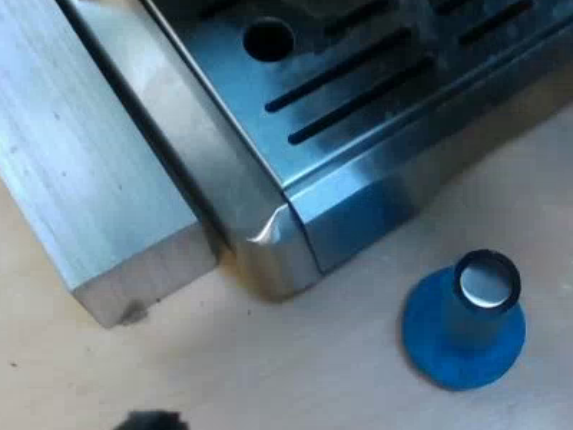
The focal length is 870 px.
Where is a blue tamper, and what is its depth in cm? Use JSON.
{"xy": [461, 316], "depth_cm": 30.1}
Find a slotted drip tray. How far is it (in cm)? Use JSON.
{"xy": [328, 43], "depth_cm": 33.4}
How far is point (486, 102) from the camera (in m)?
0.336
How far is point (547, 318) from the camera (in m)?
0.365
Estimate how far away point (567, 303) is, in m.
0.368
